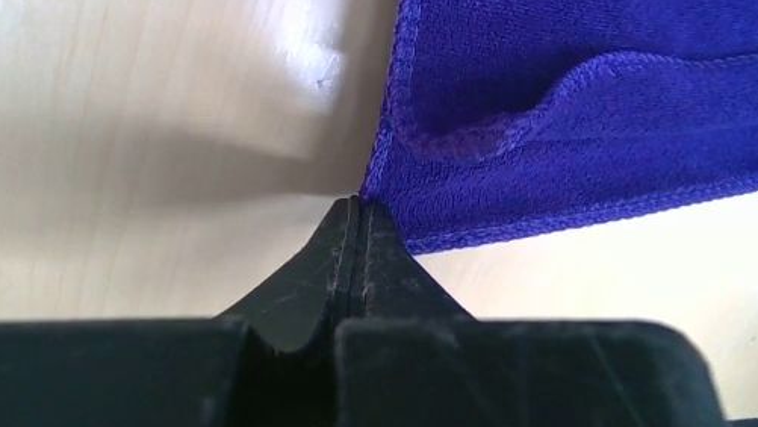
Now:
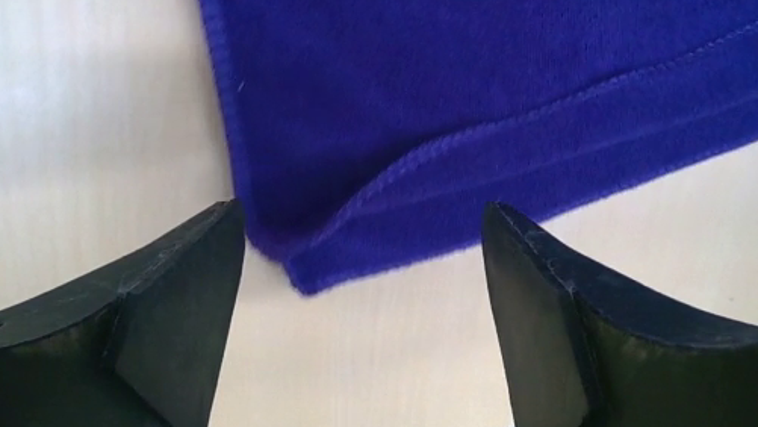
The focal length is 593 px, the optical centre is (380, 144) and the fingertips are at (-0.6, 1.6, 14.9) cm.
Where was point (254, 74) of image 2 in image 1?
out of view
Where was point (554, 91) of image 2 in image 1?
[738, 46]
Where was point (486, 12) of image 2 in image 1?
out of view
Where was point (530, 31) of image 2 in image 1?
out of view
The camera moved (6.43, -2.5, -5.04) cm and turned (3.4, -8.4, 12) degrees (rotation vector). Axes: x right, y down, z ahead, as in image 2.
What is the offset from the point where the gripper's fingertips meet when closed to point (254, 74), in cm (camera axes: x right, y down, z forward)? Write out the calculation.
Same point in image 1: out of view, so can't triangulate
Depth ≈ 18.5 cm
Right of the camera = (x − centre x) × depth / focal length = (254 − 380) × 18.5 / 593 = -3.9 cm
Down from the camera = (y − centre y) × depth / focal length = (74 − 144) × 18.5 / 593 = -2.2 cm
Offset = (right, down, depth) − fingertips = (-3.9, -2.2, 18.5) − (-0.6, 1.6, 14.9) = (-3.3, -3.8, 3.6) cm
Would closing now pinch that exact spot? no
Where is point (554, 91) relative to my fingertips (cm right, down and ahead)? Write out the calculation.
Same point in image 1: (738, 46)
Lens distortion: small
With the camera's turn undone = (738, 46) rotated by (-3.4, 8.4, -12) degrees = (834, -15)
Shift in x = 834 − 554 = 280 px
Pixels from centre = 834 − 380 = 454 px
Depth = (focal length × move right − pixels from centre × move ahead) / shift = (593 × 6.43 − 454 × (-5.04)) / 280 = (3812.99 − (-2288.16)) / 280 = 6101.15 / 280 = 21.8 cm
Right of the camera = (x − centre x) × depth / focal length = (554 − 380) × 21.8 / 593 = 6.4 cm
Down from the camera = (y − centre y) × depth / focal length = (91 − 144) × 21.8 / 593 = -1.9 cm
Offset = (right, down, depth) − fingertips = (6.4, -1.9, 21.8) − (-0.6, 1.6, 14.9) = (7.0, -3.5, 6.9) cm
Would closing now pinch that exact spot? no
